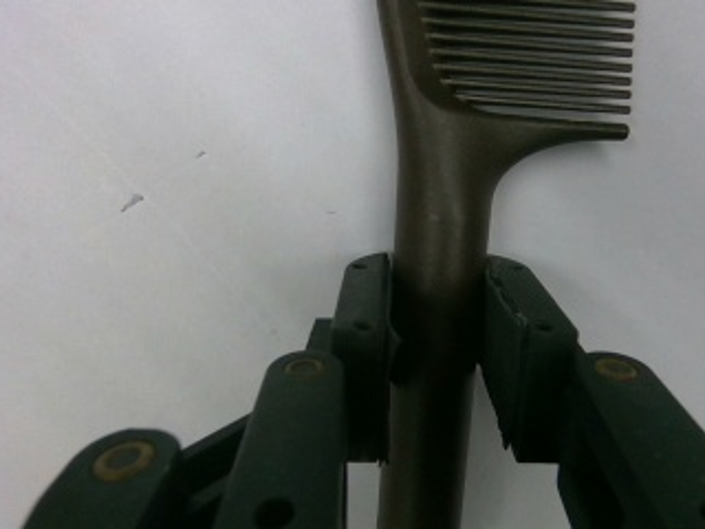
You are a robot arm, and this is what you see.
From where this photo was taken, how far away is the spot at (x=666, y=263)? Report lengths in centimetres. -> The spot at (x=666, y=263) sits about 10.1 centimetres away.
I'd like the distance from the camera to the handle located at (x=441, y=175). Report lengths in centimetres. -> It's about 7.9 centimetres away.
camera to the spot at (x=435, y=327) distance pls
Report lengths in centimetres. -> Somewhere near 8.3 centimetres.
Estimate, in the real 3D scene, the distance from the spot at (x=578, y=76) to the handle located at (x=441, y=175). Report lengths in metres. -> That's roughly 0.029 metres.
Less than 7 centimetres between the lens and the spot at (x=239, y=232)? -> no
